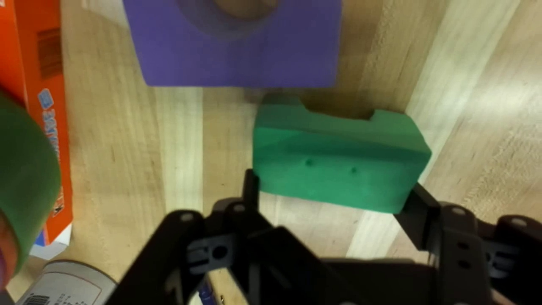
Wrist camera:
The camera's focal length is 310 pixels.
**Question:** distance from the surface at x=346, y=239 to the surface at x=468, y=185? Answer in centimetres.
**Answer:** 8.4 cm

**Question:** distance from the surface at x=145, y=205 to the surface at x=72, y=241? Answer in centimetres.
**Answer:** 8.4 cm

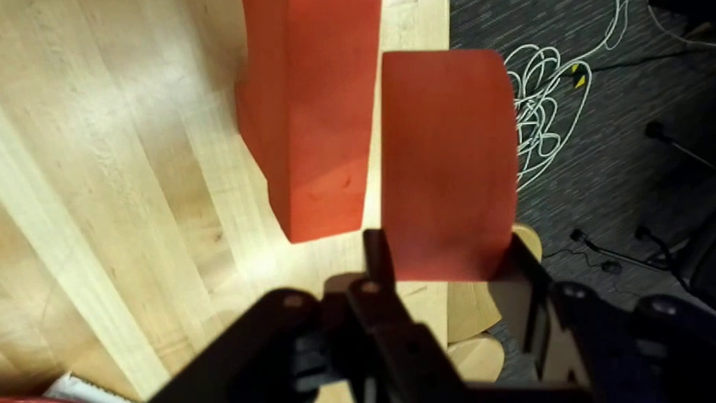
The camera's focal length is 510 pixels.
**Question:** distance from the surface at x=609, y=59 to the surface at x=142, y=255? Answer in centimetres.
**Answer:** 214.4 cm

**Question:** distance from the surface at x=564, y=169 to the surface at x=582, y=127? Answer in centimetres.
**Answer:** 20.7 cm

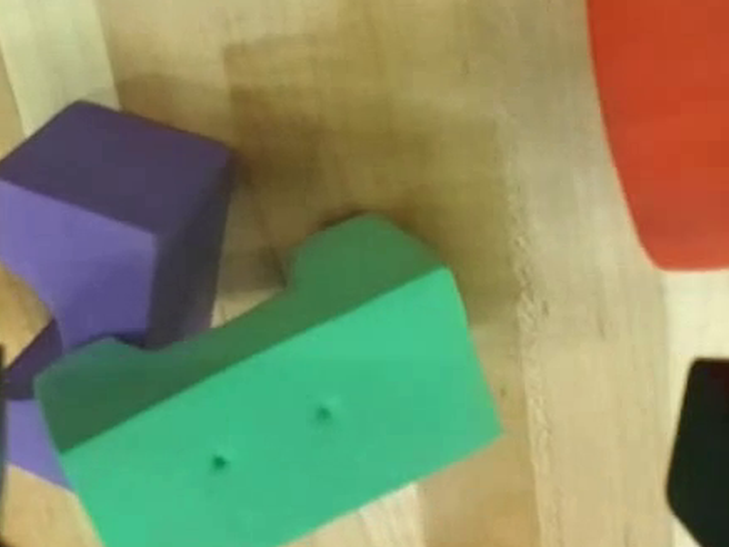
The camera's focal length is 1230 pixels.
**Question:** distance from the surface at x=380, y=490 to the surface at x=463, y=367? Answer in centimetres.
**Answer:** 2.6 cm

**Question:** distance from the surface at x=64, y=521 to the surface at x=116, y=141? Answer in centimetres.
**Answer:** 13.5 cm

